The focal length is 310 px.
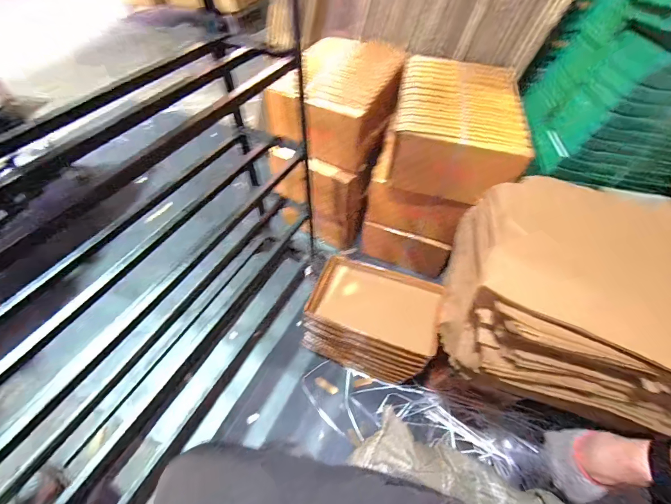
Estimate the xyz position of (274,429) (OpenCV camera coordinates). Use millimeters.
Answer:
(-195, 567, 980)

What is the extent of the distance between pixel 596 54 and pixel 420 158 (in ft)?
2.00

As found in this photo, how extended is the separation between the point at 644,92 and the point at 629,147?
0.14m

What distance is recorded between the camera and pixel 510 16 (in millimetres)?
1012

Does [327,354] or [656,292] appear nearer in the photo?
[656,292]

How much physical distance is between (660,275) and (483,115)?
577 millimetres

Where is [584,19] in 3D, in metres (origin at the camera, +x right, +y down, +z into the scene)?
(0.763, -0.713, 0.942)

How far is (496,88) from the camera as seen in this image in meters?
1.00

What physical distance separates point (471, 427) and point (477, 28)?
131.9 centimetres

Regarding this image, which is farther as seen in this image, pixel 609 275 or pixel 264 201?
pixel 264 201

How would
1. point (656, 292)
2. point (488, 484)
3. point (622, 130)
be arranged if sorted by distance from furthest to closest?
point (622, 130) → point (656, 292) → point (488, 484)

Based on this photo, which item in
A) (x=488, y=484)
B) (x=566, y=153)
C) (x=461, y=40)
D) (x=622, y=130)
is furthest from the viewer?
(x=461, y=40)

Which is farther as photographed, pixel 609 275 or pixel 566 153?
pixel 566 153

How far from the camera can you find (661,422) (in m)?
0.51

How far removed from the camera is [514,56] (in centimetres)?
109.1

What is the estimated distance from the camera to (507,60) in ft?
3.63

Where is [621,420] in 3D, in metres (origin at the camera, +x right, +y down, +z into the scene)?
(0.517, 0.305, 0.556)

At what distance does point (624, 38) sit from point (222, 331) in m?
1.50

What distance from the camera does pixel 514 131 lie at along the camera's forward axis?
0.84m

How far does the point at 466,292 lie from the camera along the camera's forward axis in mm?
691

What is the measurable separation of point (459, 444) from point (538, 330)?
62.3 centimetres

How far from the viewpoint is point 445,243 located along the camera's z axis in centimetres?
112.8

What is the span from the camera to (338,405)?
3.252ft
